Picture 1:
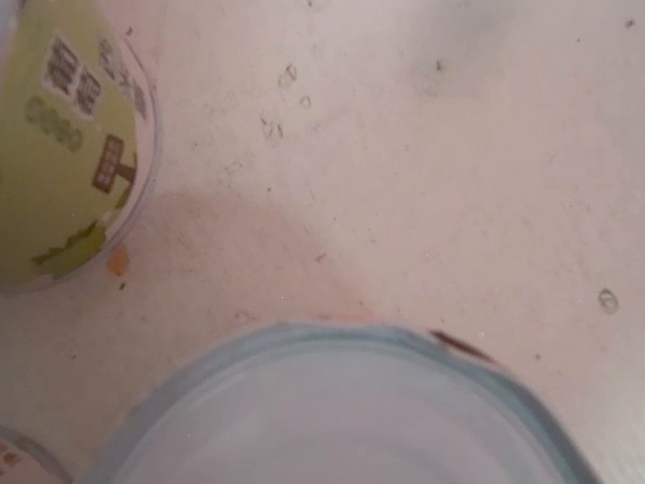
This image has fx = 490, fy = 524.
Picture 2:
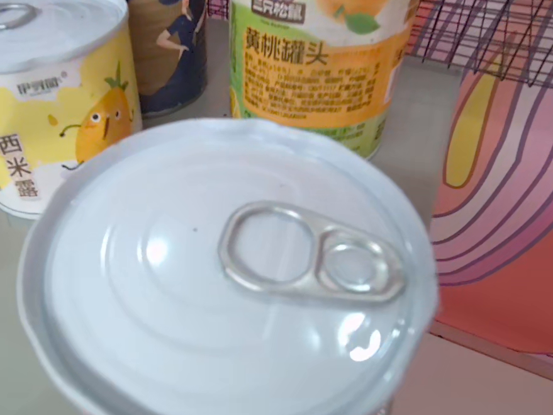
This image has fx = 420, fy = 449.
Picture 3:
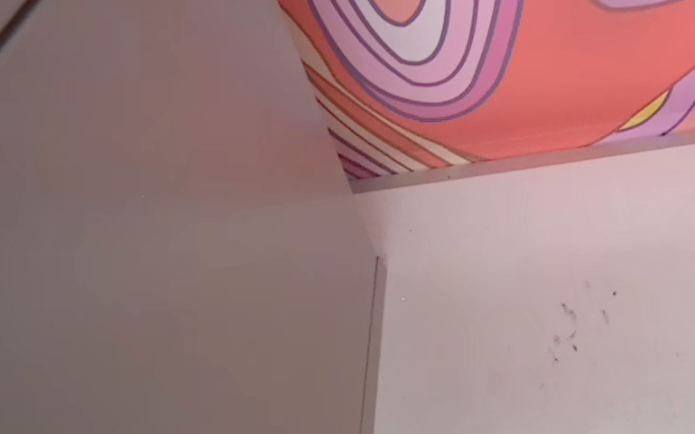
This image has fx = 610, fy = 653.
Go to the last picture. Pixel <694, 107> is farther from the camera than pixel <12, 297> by 36.5 cm.
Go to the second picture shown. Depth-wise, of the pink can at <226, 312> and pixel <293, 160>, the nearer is the pink can at <226, 312>.
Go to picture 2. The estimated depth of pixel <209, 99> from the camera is 23.3 cm.
